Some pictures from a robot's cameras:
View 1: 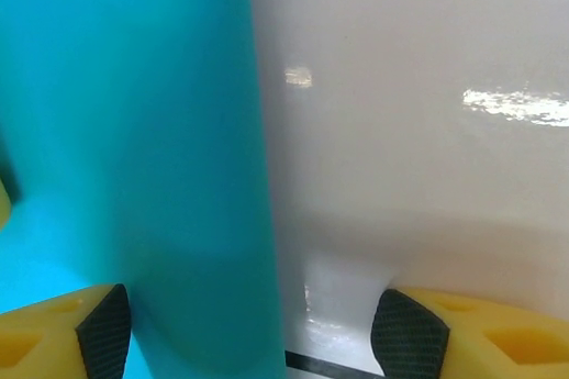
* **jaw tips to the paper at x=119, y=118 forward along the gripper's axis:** 0.01 metres
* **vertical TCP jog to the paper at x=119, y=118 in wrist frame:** up: 0.04 metres
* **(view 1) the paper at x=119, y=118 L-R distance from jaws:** left: 0.03 metres
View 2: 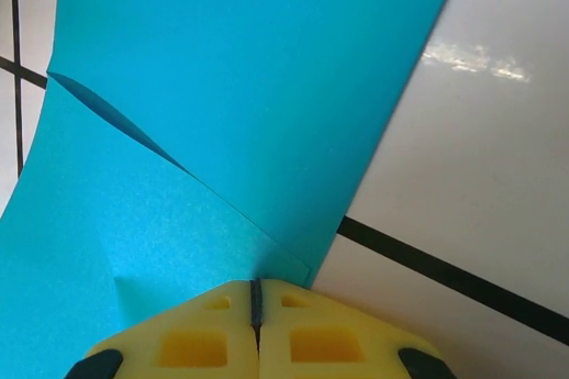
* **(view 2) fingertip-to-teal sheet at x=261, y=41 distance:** 0.05 metres
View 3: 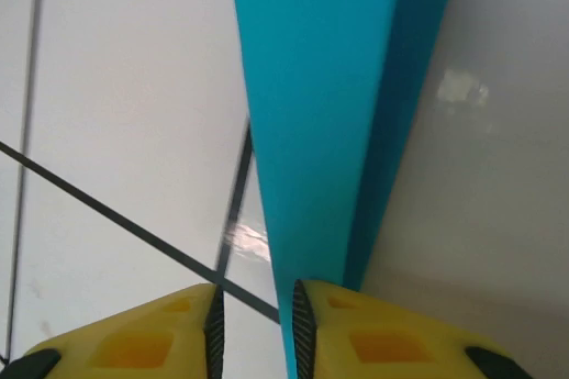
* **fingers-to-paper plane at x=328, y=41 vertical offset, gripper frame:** up: 0.05 metres
